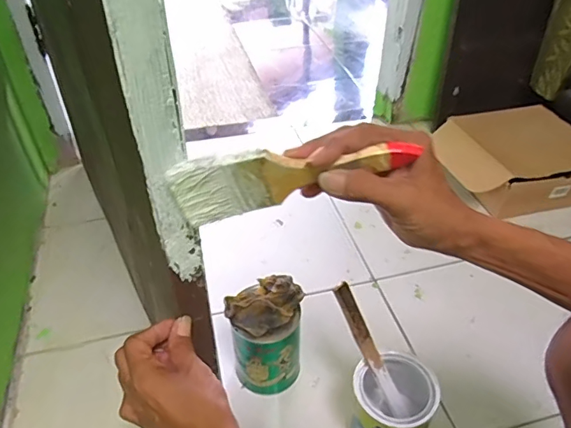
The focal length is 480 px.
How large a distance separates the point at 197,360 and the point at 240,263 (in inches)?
19.90

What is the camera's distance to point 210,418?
1.231ft

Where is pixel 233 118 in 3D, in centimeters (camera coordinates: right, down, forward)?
(-14.9, -27.4, 137.8)

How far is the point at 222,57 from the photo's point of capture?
171.5 cm

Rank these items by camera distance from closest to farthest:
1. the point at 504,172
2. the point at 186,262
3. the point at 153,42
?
the point at 153,42 → the point at 186,262 → the point at 504,172

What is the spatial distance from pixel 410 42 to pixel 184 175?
38.33 inches

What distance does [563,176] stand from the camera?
37.38 inches

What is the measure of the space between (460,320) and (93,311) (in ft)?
2.058

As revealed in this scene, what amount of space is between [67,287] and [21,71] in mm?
480

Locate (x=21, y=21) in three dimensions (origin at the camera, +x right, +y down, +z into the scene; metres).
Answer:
(-0.526, -0.385, 0.958)

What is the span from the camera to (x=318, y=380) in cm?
72.8

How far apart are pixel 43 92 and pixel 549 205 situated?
1108 mm

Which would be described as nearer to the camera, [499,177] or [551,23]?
[499,177]

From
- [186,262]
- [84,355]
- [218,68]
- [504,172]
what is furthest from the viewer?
[218,68]

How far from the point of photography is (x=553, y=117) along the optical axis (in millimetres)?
1073

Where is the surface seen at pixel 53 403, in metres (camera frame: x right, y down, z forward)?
(-0.342, 0.279, 0.707)

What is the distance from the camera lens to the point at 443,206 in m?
0.356

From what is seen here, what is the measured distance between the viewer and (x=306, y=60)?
170.6 centimetres

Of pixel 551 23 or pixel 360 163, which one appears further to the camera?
pixel 551 23

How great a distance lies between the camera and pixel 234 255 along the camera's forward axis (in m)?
0.921

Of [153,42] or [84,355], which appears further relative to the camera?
[84,355]

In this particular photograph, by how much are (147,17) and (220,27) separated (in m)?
1.769

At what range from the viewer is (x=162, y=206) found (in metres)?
0.359
